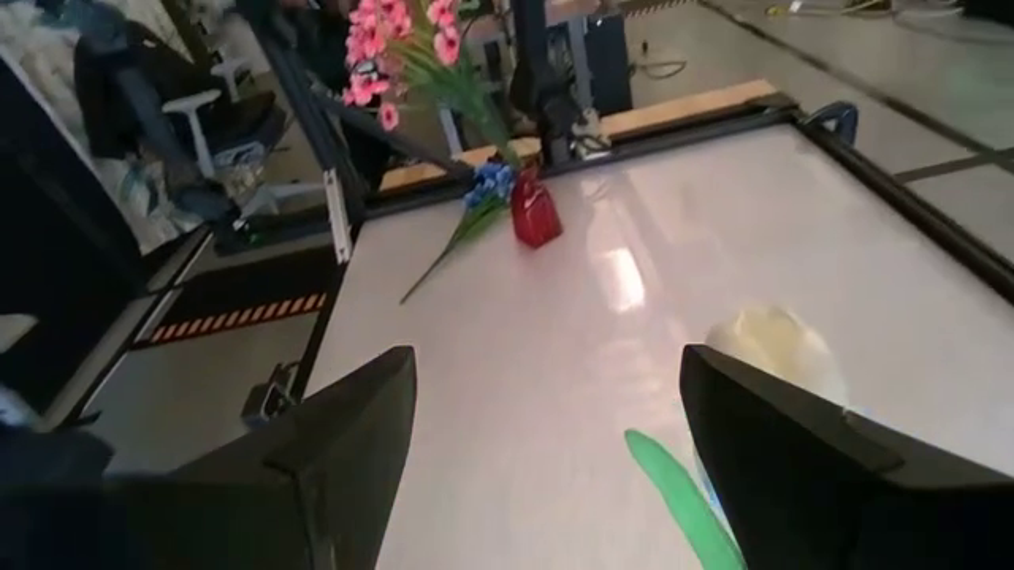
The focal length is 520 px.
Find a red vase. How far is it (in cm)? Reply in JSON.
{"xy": [533, 208], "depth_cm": 68.6}
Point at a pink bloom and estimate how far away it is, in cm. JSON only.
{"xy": [446, 41], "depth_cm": 51.9}
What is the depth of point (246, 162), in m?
2.663
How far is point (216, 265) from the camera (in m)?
2.749
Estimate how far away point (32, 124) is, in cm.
223.8
